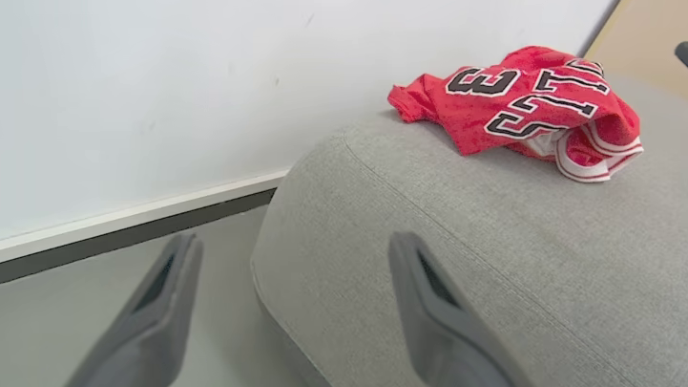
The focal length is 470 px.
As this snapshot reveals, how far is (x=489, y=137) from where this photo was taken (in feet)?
1.52

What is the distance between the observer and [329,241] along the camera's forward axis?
46.4cm

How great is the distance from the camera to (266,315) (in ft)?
1.87

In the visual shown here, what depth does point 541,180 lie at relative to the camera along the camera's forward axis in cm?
47.5

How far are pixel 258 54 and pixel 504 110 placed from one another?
13.76 inches

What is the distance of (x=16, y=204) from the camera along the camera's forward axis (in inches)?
20.06

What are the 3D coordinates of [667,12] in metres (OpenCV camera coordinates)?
(0.913, -0.512, 1.427)

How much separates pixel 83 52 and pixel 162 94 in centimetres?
11.5

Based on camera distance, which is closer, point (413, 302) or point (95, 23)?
point (413, 302)

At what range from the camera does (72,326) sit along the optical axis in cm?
54.4

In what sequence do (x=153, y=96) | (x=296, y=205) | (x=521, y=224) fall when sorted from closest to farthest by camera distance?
(x=521, y=224) → (x=296, y=205) → (x=153, y=96)

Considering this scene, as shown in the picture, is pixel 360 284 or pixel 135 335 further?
pixel 360 284

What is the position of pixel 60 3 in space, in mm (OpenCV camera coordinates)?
(-274, -185, 422)

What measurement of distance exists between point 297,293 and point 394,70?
1.801 ft

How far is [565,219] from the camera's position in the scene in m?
0.44

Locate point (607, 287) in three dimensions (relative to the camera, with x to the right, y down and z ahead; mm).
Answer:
(207, 75, 391)

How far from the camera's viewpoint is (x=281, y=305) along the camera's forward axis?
1.747 feet

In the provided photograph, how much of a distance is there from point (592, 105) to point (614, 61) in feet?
4.23

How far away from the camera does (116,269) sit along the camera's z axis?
0.64 meters

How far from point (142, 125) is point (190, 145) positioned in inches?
3.68

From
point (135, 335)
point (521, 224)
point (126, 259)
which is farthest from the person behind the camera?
point (126, 259)

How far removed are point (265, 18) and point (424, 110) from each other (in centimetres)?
25.7

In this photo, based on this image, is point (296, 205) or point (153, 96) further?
point (153, 96)
